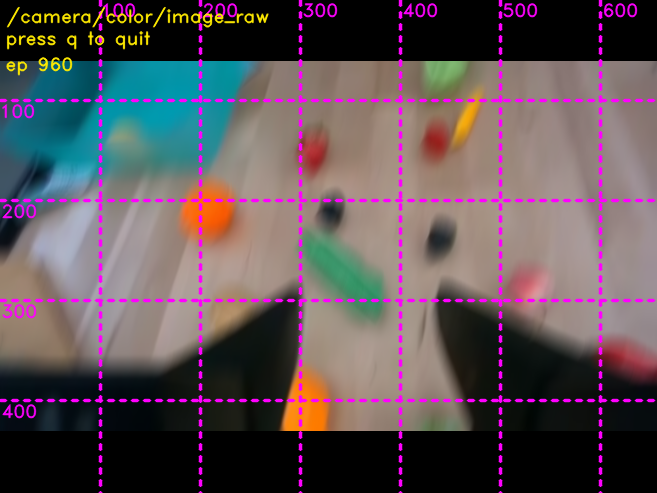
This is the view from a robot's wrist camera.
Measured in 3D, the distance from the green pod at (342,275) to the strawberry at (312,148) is 0.142 meters.
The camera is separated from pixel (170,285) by 0.315 meters.
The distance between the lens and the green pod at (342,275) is 0.263 meters.
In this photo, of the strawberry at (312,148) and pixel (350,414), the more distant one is the strawberry at (312,148).
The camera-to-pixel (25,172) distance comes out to 0.424 meters.
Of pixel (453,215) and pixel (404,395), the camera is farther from pixel (453,215).
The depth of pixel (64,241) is 0.379 meters.
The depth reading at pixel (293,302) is 0.096 meters.
